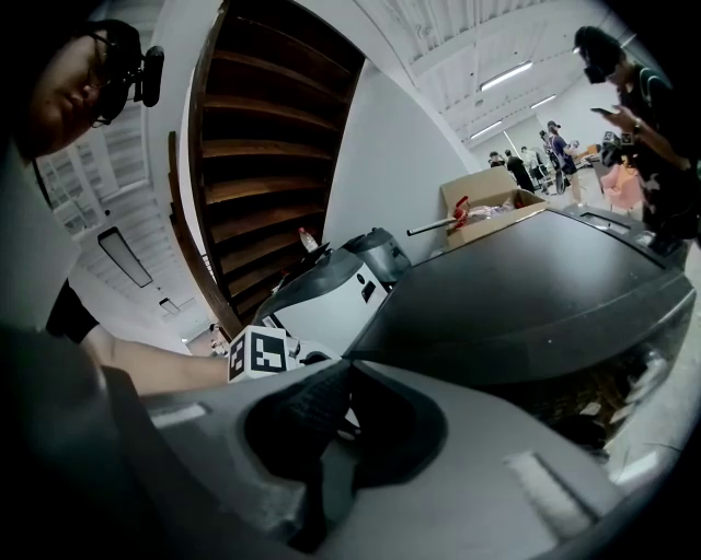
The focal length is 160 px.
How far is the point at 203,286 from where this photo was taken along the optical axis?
119.9 cm

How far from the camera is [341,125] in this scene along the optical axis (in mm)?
1233

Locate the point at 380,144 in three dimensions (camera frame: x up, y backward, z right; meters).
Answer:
(1.218, -1.241, 0.280)

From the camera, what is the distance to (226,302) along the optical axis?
1.293 metres

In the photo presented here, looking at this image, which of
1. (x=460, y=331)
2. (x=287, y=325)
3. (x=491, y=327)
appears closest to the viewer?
(x=491, y=327)

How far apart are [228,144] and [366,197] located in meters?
1.252

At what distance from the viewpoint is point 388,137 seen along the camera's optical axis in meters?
1.178

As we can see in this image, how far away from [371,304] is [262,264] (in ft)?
4.610

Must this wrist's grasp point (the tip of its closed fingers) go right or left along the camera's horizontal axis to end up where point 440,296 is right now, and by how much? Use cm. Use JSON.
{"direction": "right", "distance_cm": 21.5}

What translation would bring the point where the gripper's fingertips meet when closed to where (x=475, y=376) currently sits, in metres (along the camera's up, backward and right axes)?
(-0.059, -0.037, 0.150)

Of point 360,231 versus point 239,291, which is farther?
point 360,231

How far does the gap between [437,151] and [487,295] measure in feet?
4.794

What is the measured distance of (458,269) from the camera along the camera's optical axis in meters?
0.406

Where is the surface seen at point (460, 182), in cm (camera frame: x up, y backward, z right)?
(78.6, -107.5, 89.7)

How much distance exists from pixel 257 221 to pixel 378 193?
3.709 ft

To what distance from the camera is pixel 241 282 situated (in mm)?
1418

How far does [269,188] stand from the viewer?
112.5 cm

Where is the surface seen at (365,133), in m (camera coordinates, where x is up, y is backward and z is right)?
(1.346, -1.235, 0.144)

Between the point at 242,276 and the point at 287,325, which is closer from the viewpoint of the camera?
the point at 287,325

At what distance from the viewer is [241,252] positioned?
1.284 meters

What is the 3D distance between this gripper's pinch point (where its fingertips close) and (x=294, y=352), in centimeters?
15.4

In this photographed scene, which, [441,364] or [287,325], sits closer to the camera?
[441,364]

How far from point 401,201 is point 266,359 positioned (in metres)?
1.610

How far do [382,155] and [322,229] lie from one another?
3.496 ft

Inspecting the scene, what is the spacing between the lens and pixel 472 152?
9.549 feet

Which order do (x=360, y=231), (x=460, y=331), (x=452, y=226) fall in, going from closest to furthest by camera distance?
(x=460, y=331) < (x=452, y=226) < (x=360, y=231)

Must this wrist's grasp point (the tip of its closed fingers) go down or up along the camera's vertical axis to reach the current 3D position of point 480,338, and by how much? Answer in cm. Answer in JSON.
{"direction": "down", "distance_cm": 3.0}
